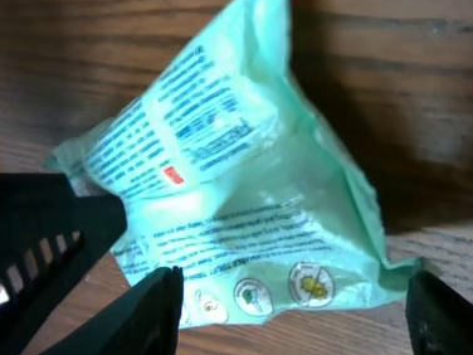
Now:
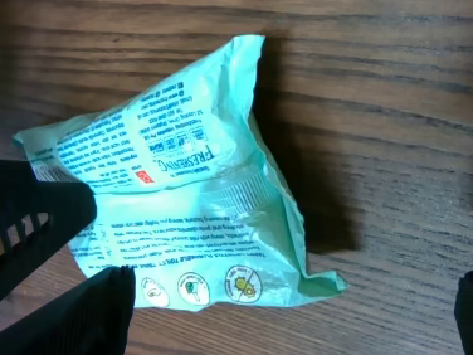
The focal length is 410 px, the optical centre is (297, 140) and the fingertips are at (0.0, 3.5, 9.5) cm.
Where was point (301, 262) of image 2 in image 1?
[379, 248]
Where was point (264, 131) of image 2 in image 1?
[308, 85]
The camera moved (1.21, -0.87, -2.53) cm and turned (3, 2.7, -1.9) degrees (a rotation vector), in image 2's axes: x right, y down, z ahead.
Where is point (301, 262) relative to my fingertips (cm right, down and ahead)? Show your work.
Same point in image 1: (379, 248)
Lens distortion: small
With the camera's turn undone = (379, 248) rotated by (-3, -2.7, 1.9) degrees = (356, 273)
Disparity in x = 356 - 301 = 55 px
Pixels from centre = 356 - 297 = 59 px
Depth = (focal length * move right - pixels from centre * move ahead) / disparity = (410 * 1.21 - 59 * (-2.53)) / 55 = (496.1 - (-149.27)) / 55 = 645.37 / 55 = 11.7 cm
Right of the camera = (x - centre x) * depth / focal length = (301 - 297) * 11.7 / 410 = 0.1 cm
Down from the camera = (y - centre y) * depth / focal length = (262 - 140) * 11.7 / 410 = 3.5 cm
Offset = (right, down, depth) - fingertips = (0.1, 3.5, 11.7) - (0.0, 3.5, 9.5) = (0.1, 0.0, 2.2) cm
Between the fingers? no
